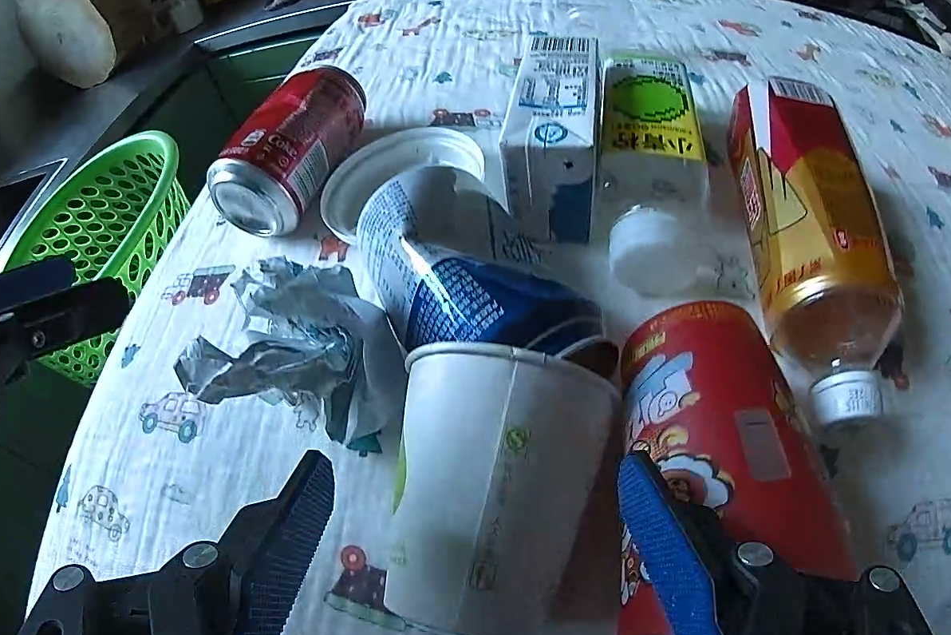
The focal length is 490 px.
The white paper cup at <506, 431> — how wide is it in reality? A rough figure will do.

Looks like 2 inches.

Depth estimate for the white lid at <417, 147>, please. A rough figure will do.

11 inches.

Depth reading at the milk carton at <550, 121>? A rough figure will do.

Roughly 8 inches from the viewpoint.

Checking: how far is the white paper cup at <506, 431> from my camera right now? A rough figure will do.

5 inches.

